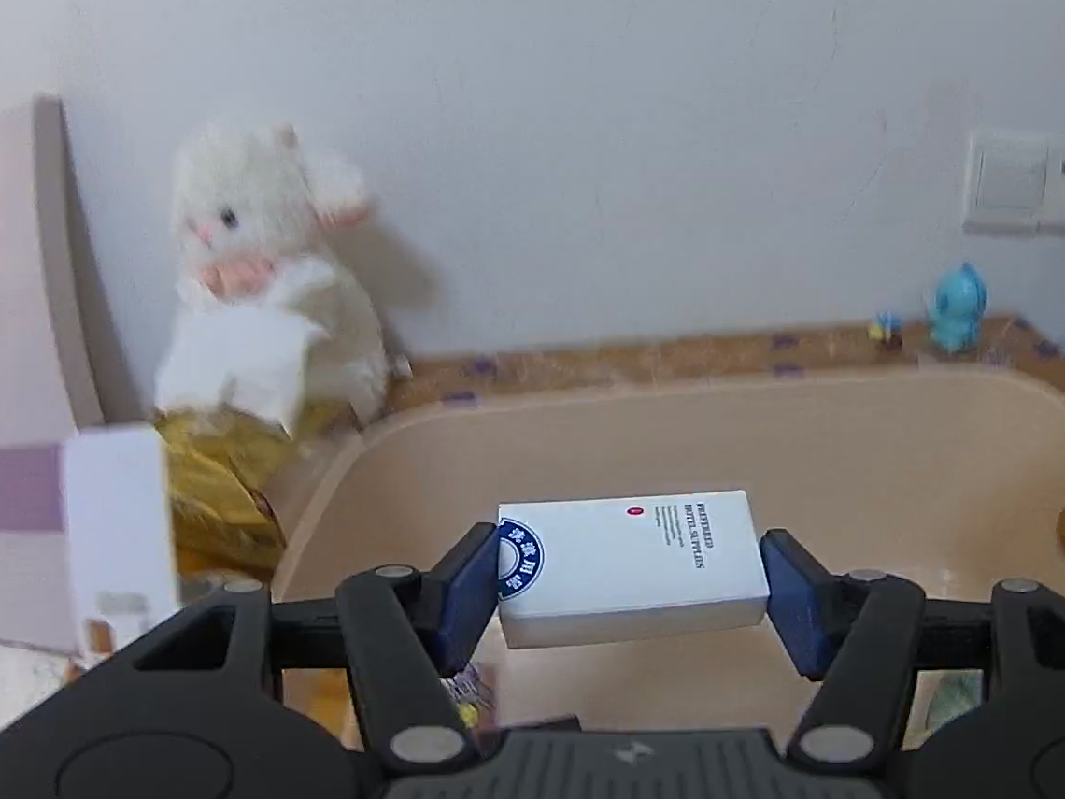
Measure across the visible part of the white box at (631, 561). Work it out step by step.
Real size ~ 2.9 cm
Edge pixels: (628, 498), (636, 640)
Apparent size = sqrt((636 - 628)**2 + (640 - 498)**2) = 142 px
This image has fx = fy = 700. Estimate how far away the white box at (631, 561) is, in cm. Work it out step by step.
Depth = focal length * real size / apparent size = 700 * 2.9 / 142 = 14.3 cm
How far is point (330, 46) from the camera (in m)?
0.44
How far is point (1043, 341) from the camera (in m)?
0.56
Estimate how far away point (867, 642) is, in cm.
8.2
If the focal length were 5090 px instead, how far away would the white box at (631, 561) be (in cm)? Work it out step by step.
Depth = focal length * real size / apparent size = 5090 * 2.9 / 142 = 104.0 cm
